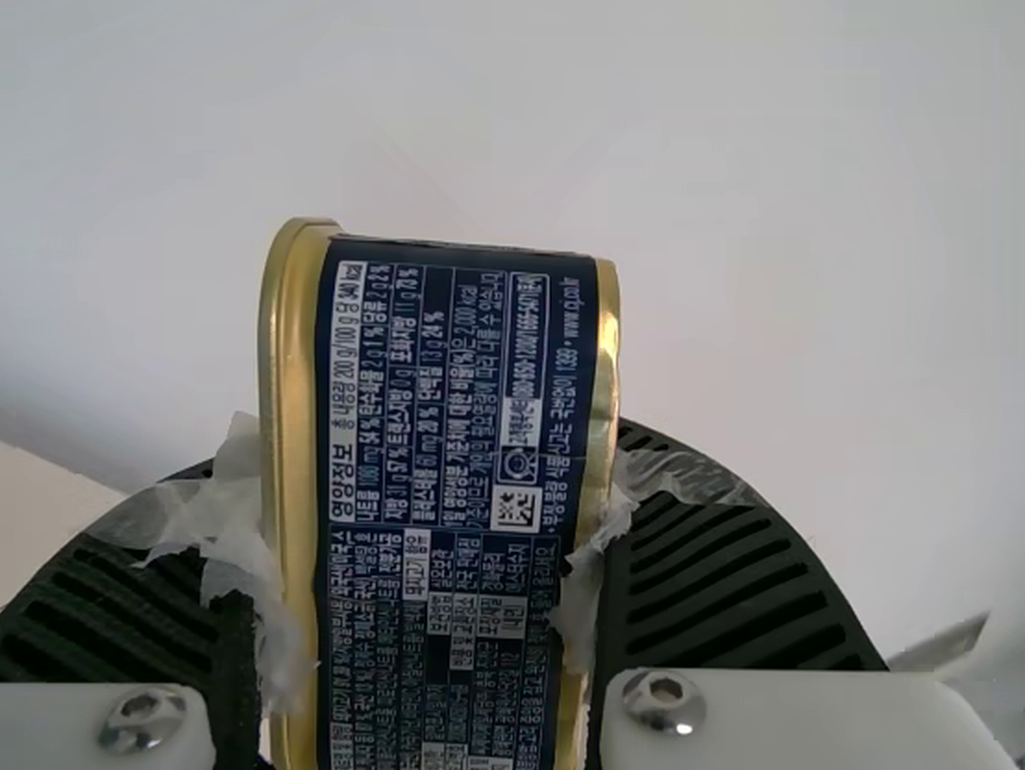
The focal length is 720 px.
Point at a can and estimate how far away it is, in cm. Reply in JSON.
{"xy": [439, 378], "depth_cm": 9.8}
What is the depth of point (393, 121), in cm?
48.9
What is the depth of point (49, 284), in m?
0.505
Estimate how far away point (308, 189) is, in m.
0.508
